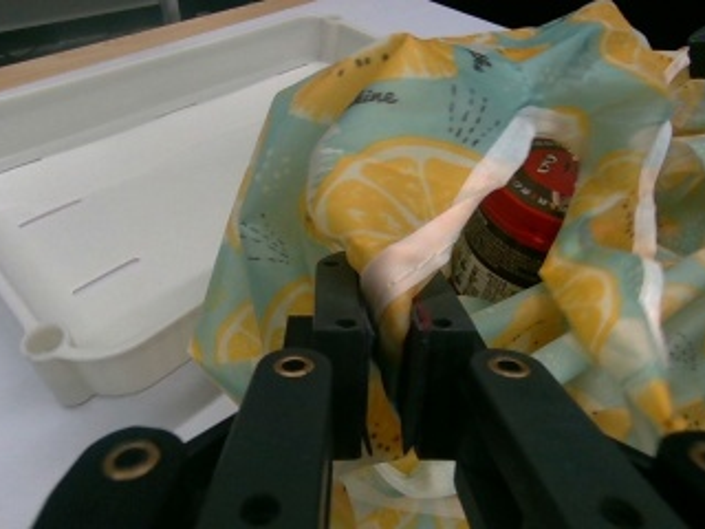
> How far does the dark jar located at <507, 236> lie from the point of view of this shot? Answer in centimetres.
20.0 cm from the camera.
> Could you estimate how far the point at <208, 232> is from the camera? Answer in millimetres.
Close to 260 mm.
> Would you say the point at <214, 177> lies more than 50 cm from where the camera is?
No.
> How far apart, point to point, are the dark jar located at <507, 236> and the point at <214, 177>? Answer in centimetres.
approx 18.2 cm
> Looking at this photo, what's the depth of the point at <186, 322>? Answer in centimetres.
18.5 cm from the camera.
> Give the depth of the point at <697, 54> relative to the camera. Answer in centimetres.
Looks like 25.0 cm.
